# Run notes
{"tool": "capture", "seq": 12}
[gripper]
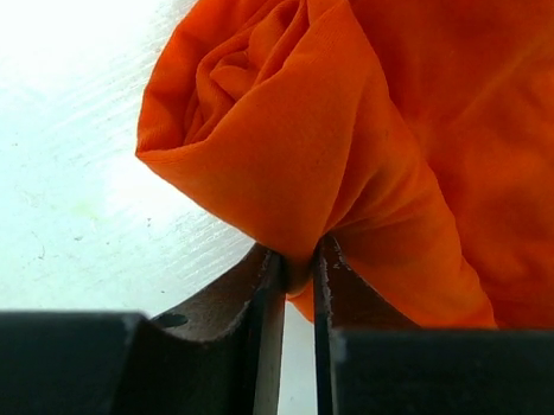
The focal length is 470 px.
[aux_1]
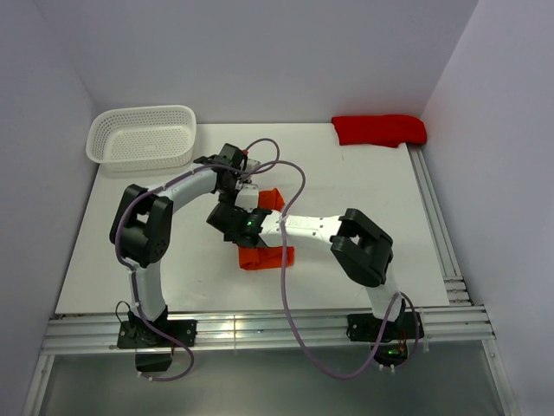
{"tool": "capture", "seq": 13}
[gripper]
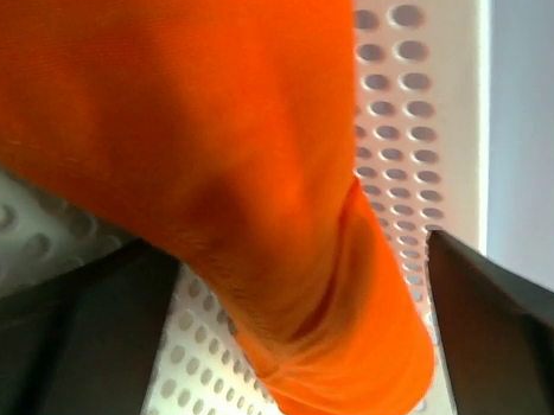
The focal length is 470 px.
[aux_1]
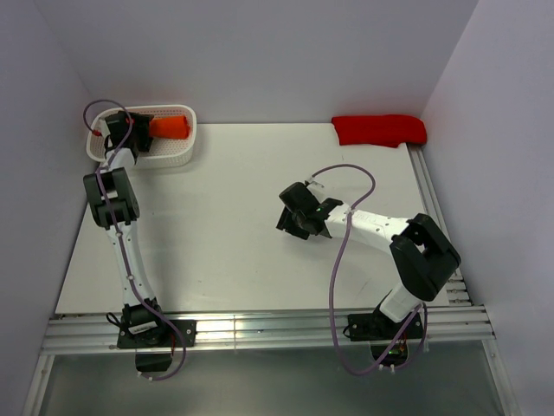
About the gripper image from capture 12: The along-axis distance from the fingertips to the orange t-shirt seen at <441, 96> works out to 3.7 cm.
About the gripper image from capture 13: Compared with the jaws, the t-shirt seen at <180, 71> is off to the left.
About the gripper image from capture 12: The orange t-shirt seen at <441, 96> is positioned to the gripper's right.
